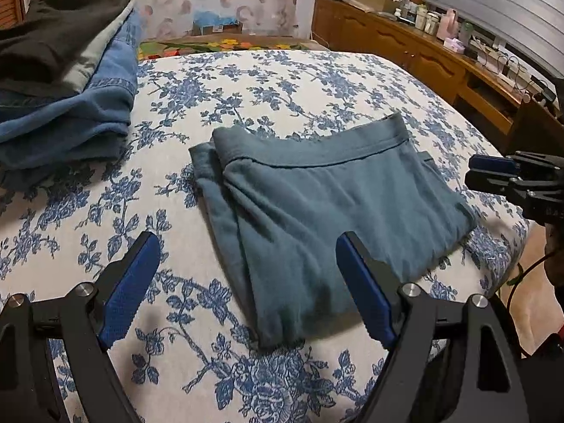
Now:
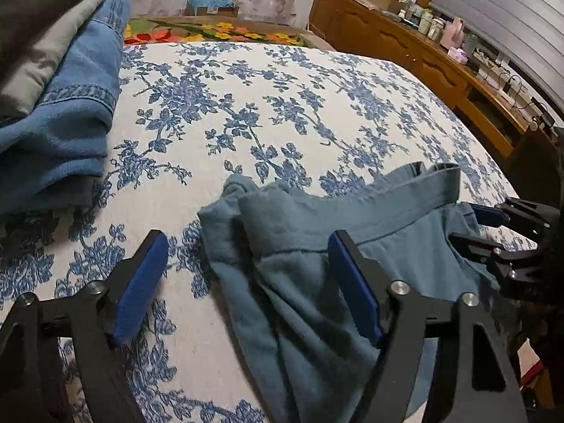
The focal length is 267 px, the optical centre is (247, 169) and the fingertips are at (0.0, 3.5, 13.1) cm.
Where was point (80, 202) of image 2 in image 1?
[111, 154]
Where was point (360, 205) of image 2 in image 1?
[309, 145]
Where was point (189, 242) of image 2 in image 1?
[185, 175]
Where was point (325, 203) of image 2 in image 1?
[279, 140]
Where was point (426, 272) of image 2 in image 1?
[376, 197]
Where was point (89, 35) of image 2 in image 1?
[114, 49]
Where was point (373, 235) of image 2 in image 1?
[320, 163]
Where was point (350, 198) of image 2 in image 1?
[302, 141]
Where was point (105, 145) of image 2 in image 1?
[129, 117]
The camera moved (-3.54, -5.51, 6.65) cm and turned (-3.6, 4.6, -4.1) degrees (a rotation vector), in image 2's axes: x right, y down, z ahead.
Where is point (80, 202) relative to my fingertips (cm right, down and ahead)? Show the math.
Same point in image 1: (111, 154)
Lens distortion: too large to triangulate
Depth by eye ~ 13.6 cm
Right of the camera ~ -10.0 cm
Down from the camera ~ 1.9 cm
Offset = (right, down, depth) - fingertips = (-10.0, 1.9, 13.6) - (0.0, 3.5, 13.1) = (-10.0, -1.6, 0.5) cm
Between the fingers? no
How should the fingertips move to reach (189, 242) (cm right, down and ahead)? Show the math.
Same point in image 1: (185, 175)
Lens distortion: small
Without the rotation = (185, 175) rotated by (3.6, -4.6, 4.1) degrees = (162, 153)
Shift in y = 153 - 242 = -89 px
Pixels from centre = 153 - 169 = -16 px
Depth = (focal length * move down - pixels from centre * move ahead) / shift = (267 * (-5.51) - (-16) * 6.65) / (-89) = (-1471.17 - (-106.4)) / (-89) = -1364.77 / (-89) = 15.3 cm
Right of the camera ~ -3.5 cm
Down from the camera ~ 4.3 cm
Offset = (right, down, depth) - fingertips = (-3.5, 4.3, 15.3) - (0.0, 3.5, 13.1) = (-3.5, 0.8, 2.2) cm
Between the fingers? no
